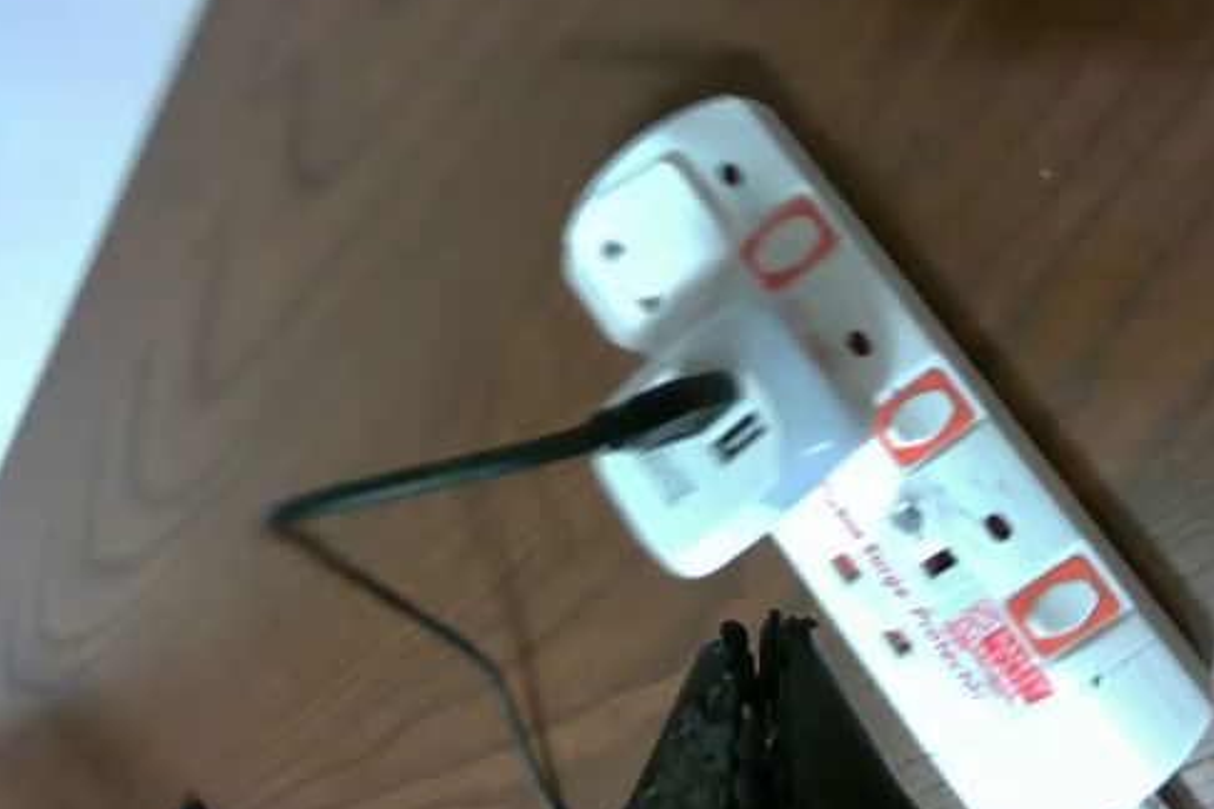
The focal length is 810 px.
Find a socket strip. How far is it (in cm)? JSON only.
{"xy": [1035, 670], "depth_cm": 19.1}
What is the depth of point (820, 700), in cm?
7.9
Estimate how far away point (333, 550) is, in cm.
36.1
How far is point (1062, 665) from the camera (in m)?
0.19
